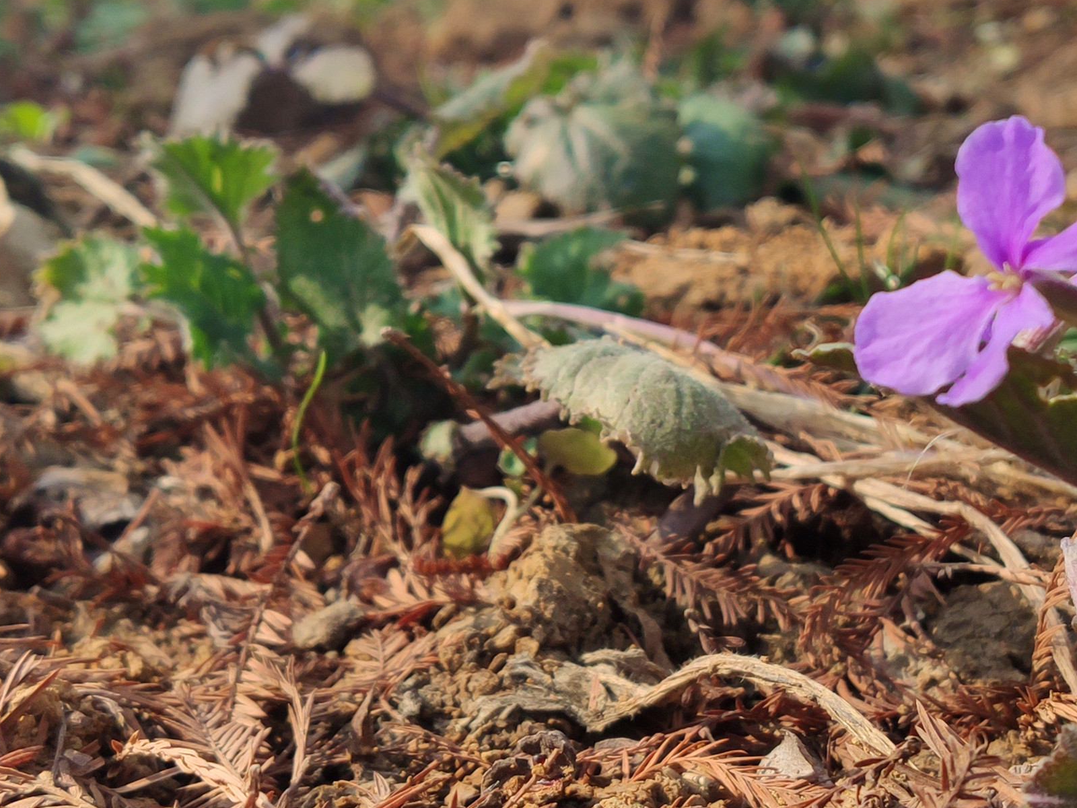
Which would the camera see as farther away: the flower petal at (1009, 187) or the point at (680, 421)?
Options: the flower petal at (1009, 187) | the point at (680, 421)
the point at (680, 421)

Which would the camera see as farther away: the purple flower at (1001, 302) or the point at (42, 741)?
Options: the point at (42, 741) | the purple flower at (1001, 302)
the point at (42, 741)

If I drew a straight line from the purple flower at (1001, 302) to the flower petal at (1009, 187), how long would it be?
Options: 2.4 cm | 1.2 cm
1.2 cm

